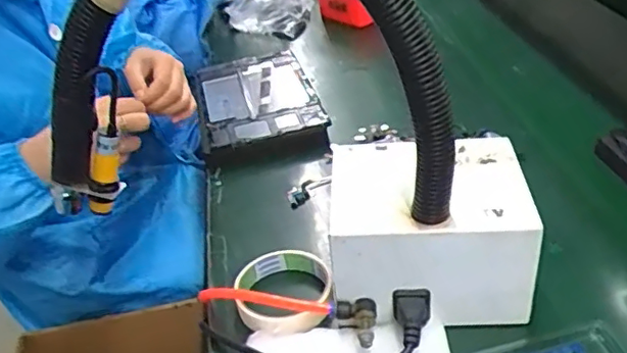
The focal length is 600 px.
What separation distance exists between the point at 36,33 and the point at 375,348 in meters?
0.513

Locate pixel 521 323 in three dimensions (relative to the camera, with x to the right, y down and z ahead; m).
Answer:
(0.169, 0.120, 0.488)

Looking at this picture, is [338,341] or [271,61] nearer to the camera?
[338,341]

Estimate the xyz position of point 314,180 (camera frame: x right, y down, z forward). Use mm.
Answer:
(1, 4, 691)

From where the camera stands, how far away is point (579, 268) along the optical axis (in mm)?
536

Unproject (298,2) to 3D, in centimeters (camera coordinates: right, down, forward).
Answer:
(-2.7, -32.3, 111.1)

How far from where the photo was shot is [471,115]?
91.9 cm

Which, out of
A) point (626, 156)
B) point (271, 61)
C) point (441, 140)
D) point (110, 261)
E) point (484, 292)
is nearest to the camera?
point (441, 140)

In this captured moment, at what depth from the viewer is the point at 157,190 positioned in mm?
846

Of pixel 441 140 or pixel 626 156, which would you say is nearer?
pixel 441 140

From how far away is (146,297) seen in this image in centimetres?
76.0

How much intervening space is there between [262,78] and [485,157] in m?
0.431

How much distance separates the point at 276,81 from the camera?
83.6cm

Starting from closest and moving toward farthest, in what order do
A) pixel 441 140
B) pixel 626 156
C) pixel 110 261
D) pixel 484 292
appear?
pixel 441 140, pixel 484 292, pixel 626 156, pixel 110 261

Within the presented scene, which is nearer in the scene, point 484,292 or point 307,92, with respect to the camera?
point 484,292

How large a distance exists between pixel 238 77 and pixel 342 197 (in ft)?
1.403

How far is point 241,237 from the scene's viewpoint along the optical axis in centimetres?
61.7

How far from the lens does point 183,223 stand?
841 millimetres

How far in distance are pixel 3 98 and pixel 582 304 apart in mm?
601

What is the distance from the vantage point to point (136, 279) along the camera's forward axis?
748 millimetres

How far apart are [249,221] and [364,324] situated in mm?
210

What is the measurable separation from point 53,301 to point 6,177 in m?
0.225

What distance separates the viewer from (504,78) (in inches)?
41.45
